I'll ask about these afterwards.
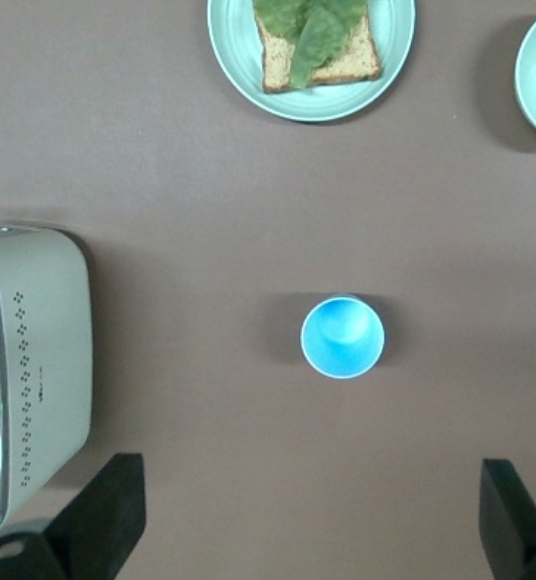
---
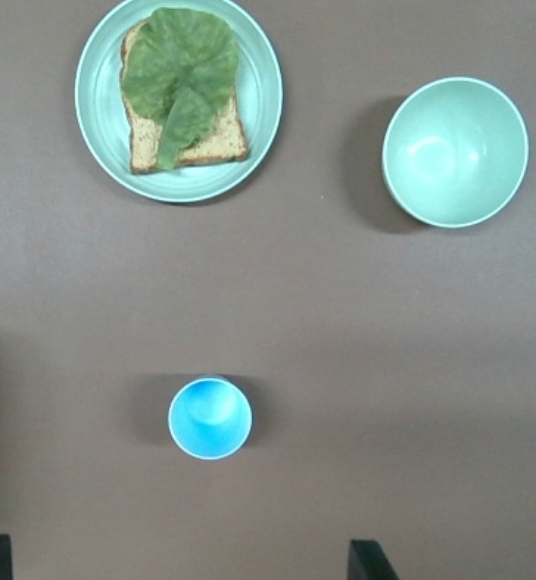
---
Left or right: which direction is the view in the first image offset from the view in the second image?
left
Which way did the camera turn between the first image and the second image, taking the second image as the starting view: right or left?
left
